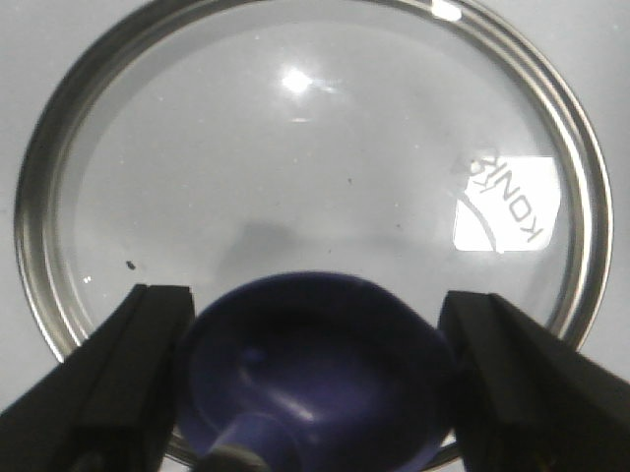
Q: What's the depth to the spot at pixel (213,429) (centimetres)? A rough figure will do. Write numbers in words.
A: Nine centimetres
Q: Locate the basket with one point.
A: Not found
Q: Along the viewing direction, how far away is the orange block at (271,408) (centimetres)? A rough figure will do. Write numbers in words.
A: No orange block in this image
